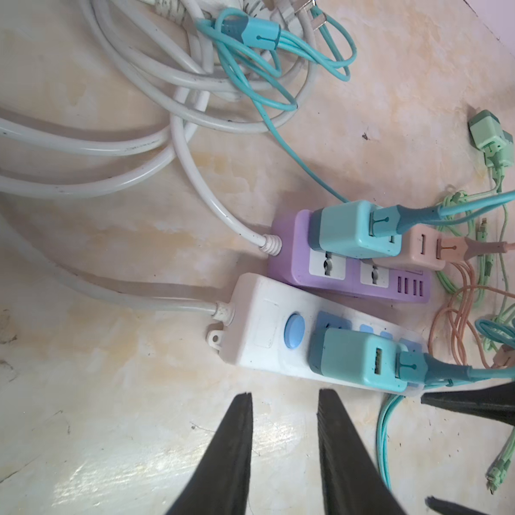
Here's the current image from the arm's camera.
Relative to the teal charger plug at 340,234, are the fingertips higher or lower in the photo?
Lower.
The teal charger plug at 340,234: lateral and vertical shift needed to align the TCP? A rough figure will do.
4 cm to the right / 2 cm up.
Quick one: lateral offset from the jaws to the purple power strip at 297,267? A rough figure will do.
1 cm to the right.
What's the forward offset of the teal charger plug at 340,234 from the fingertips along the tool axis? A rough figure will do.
About 9 cm.
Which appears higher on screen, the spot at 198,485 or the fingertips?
The fingertips.
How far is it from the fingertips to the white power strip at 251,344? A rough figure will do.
About 7 cm.
